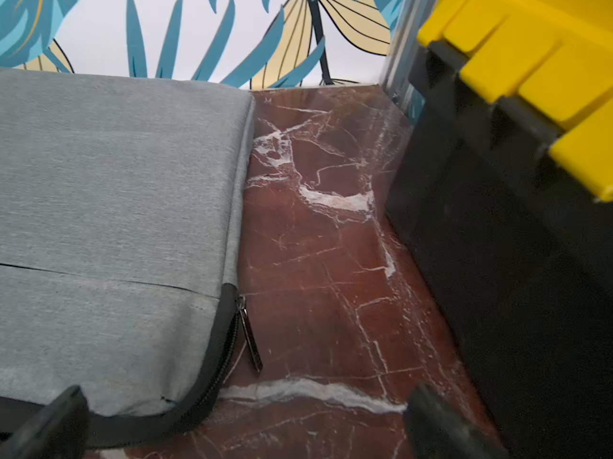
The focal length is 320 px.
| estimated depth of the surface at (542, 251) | 14.9 cm |
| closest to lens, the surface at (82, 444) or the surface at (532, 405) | The surface at (82, 444) |
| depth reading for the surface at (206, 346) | 16.6 cm |
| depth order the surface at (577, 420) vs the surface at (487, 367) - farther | The surface at (487, 367) |
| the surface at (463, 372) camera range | 21.2 cm |
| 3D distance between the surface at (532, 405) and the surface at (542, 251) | 6.8 cm |
